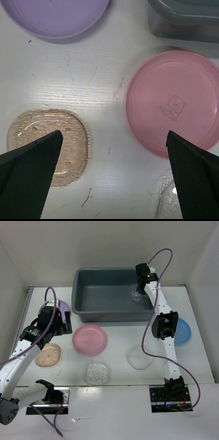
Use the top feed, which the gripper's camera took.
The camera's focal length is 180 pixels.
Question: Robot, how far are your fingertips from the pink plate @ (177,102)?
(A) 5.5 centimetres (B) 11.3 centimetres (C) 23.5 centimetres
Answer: C

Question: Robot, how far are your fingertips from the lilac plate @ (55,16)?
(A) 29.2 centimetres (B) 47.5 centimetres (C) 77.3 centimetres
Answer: A

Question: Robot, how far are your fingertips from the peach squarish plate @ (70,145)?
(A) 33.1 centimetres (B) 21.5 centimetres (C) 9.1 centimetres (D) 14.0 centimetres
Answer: B

